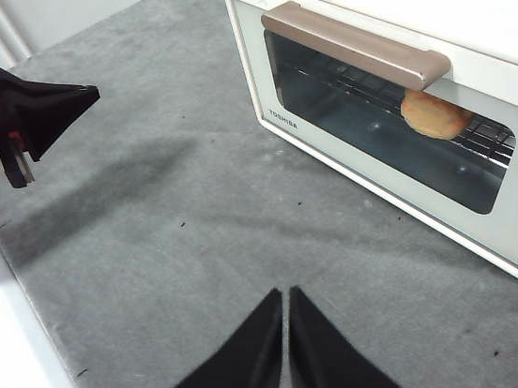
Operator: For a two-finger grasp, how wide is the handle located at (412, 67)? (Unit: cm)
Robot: Around 2.4 cm, I'd say.
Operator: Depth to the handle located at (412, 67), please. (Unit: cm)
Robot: It's roughly 23.3 cm from the lens.
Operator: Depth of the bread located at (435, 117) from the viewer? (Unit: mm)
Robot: Looks like 306 mm.
